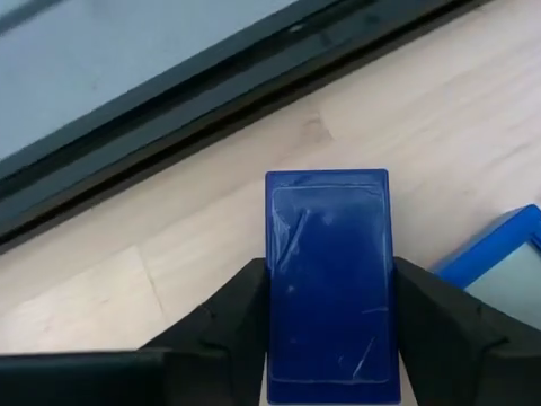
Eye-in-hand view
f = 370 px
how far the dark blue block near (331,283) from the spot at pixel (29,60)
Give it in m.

0.124 metres.

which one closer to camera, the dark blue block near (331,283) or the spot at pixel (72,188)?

The dark blue block near (331,283).

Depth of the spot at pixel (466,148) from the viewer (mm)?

100 millimetres.

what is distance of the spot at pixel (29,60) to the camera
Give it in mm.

128 millimetres.

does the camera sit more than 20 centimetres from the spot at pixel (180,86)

No.

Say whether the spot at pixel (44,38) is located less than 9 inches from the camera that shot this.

Yes.

